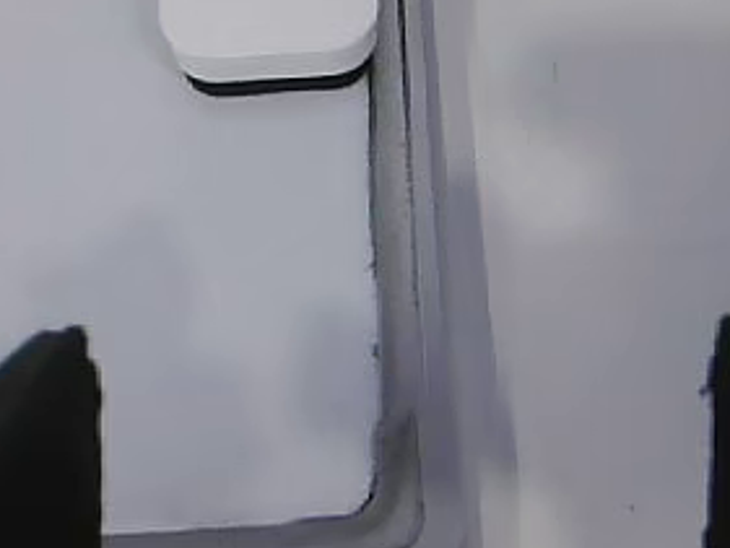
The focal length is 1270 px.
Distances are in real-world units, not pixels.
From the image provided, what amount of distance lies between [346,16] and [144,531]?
152mm

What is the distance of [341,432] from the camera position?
0.328 meters

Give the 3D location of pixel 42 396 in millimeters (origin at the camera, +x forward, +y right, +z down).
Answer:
(106, -26, 10)

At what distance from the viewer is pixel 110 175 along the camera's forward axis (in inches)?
14.74

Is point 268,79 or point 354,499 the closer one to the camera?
point 354,499

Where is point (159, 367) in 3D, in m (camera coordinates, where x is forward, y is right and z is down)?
(0.341, -0.054, 0.024)

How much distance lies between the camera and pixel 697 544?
1.049ft

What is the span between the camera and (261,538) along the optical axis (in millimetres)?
314

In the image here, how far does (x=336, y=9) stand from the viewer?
368 mm

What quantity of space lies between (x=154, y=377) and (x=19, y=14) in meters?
0.142

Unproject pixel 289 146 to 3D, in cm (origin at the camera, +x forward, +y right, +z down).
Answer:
(37.4, -2.2, -3.7)

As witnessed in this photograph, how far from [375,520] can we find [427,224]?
0.292 feet

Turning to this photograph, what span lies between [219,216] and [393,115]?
0.199 feet

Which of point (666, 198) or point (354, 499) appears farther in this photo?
point (666, 198)

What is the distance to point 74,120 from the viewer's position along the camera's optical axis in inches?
15.18

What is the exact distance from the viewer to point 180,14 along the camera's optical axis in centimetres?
37.0

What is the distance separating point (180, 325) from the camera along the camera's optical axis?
0.346 meters

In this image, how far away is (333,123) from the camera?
0.377 metres

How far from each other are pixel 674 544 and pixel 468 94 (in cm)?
14.6

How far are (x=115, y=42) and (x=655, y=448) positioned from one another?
0.673ft
